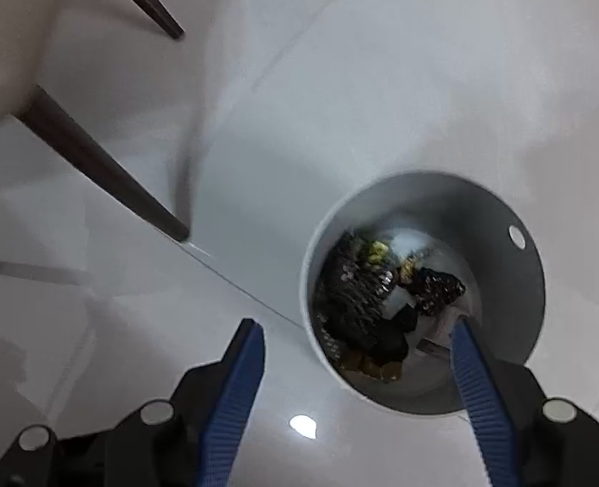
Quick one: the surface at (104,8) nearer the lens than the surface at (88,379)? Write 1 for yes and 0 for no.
0
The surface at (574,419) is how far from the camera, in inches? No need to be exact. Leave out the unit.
3
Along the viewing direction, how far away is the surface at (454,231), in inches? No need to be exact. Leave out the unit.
21
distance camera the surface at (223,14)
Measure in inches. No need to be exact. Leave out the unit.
31
